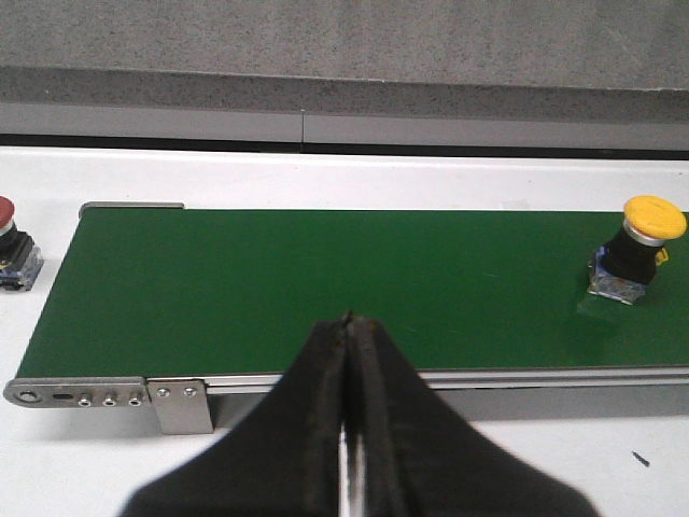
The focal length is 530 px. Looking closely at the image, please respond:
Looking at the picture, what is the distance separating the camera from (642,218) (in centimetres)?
35.0

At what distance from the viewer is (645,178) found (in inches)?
23.77

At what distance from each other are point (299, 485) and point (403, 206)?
19.21 inches

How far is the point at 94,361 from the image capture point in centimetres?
32.1

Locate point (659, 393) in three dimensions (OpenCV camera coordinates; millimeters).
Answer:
(242, 123, 410)

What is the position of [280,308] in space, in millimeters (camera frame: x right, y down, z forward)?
(-44, 50, 358)

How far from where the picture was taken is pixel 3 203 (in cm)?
40.1

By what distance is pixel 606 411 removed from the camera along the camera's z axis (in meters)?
0.40

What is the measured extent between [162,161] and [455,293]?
35.2cm

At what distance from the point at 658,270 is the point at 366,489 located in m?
0.40

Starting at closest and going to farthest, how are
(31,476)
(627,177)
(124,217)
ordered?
(31,476)
(124,217)
(627,177)

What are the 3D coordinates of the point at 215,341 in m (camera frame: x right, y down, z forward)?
(-0.082, 0.068, 0.336)

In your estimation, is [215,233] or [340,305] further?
[215,233]

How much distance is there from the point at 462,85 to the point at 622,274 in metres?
0.26

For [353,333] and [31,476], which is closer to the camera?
[353,333]

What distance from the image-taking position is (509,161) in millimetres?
608

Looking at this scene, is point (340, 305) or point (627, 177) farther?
point (627, 177)

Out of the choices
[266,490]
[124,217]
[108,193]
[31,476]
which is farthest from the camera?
[108,193]

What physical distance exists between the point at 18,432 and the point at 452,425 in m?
0.38

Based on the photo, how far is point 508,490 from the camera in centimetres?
6.1

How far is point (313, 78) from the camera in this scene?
1.719ft

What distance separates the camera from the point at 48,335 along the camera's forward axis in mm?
331

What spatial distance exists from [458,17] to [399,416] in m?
0.65
